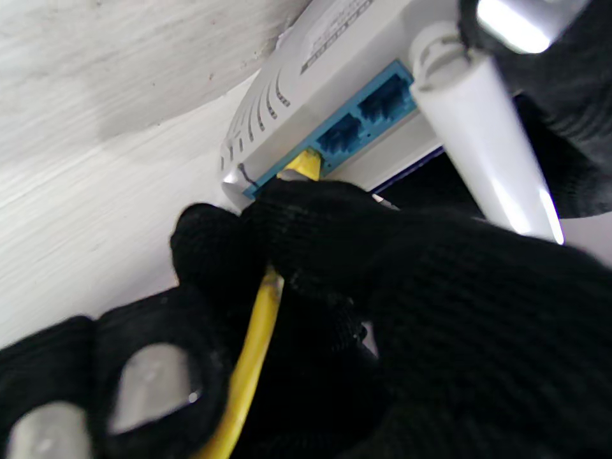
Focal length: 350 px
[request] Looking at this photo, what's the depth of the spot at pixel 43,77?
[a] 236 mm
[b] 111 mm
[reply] b
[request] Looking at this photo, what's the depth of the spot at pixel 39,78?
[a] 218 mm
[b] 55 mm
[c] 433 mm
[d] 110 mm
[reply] d
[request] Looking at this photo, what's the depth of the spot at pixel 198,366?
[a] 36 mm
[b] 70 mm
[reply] b
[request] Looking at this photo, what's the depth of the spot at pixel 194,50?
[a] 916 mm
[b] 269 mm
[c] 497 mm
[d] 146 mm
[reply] d
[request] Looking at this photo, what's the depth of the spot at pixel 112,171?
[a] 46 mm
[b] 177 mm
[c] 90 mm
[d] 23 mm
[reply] b
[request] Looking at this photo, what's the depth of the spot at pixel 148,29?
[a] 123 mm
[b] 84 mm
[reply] a
